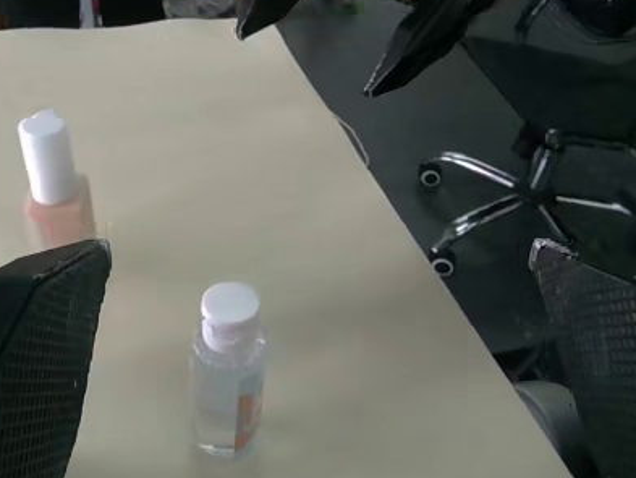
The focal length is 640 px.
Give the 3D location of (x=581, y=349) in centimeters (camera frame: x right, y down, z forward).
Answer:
(3.6, 1.5, 9.1)

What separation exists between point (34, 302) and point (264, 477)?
0.253 m

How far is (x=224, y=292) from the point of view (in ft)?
0.831

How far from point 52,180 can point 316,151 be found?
22.1 centimetres

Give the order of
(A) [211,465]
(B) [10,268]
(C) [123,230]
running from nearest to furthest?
(B) [10,268]
(A) [211,465]
(C) [123,230]

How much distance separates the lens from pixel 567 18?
42.8 centimetres

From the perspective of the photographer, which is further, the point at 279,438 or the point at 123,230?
the point at 123,230

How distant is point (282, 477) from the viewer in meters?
0.304

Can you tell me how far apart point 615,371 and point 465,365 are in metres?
0.287

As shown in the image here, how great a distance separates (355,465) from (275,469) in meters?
0.038

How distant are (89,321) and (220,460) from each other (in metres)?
0.234

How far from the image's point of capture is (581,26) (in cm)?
41.3

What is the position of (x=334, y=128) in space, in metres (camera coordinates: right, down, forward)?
(0.013, -0.091, 0.522)

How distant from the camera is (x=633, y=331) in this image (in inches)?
3.12

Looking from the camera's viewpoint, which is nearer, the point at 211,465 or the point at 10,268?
the point at 10,268

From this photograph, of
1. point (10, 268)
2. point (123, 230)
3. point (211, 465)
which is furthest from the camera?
point (123, 230)

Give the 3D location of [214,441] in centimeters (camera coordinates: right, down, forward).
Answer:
(-4.8, 9.3, 30.0)

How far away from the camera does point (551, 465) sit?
1.063ft

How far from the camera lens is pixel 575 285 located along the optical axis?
91 millimetres

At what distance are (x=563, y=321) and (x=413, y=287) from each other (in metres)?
0.307

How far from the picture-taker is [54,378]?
0.077 metres

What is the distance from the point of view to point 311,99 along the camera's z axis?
1.809 feet

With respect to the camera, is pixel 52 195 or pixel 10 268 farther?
pixel 52 195
